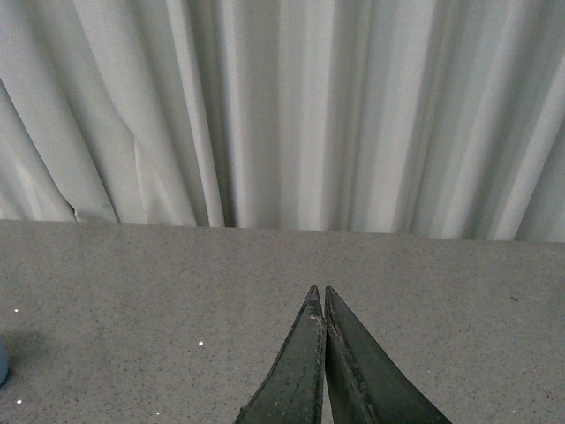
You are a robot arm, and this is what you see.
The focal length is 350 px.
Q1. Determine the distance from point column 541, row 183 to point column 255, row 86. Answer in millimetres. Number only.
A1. 514

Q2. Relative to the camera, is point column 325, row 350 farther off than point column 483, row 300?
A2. No.

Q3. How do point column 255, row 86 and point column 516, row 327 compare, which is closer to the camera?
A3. point column 516, row 327

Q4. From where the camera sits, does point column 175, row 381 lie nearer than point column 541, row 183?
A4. Yes.

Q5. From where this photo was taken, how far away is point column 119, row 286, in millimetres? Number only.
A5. 524

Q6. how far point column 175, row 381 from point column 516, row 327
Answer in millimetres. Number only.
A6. 432

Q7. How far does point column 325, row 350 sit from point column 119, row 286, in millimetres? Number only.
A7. 514

